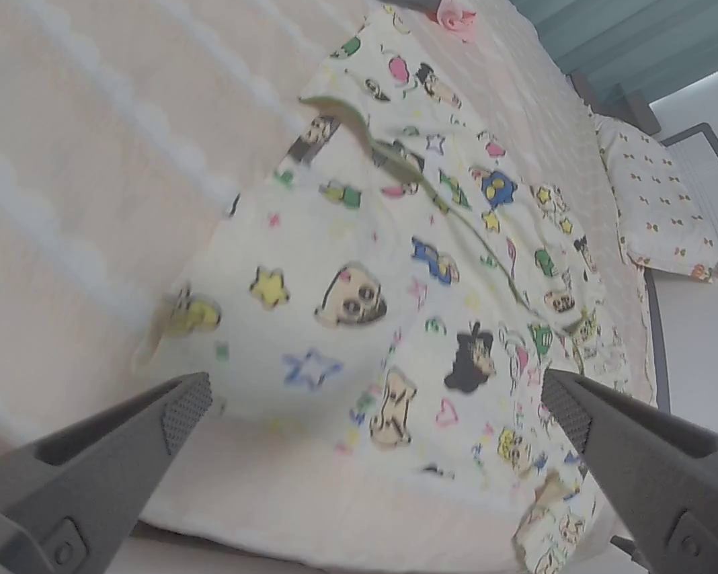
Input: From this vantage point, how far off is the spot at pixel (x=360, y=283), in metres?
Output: 0.224m
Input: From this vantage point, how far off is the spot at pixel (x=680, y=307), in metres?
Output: 0.864m
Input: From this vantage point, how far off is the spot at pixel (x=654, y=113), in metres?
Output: 1.189m
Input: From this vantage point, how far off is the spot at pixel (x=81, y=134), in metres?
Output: 0.132m
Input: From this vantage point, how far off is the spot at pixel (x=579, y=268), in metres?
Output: 0.457m
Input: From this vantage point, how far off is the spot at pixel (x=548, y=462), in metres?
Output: 0.323m
